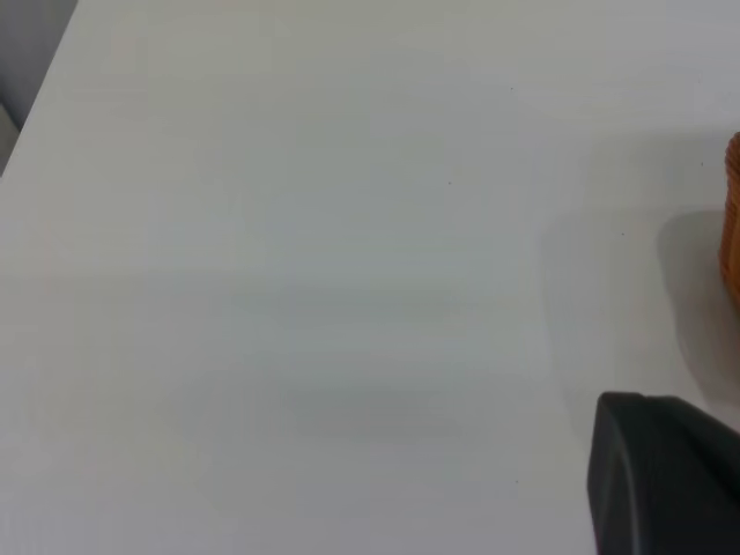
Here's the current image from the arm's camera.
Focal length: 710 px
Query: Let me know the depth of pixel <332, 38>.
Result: approx. 22.5 inches
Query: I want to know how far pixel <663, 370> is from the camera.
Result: approx. 16.4 inches
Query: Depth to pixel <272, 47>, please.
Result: approx. 22.2 inches
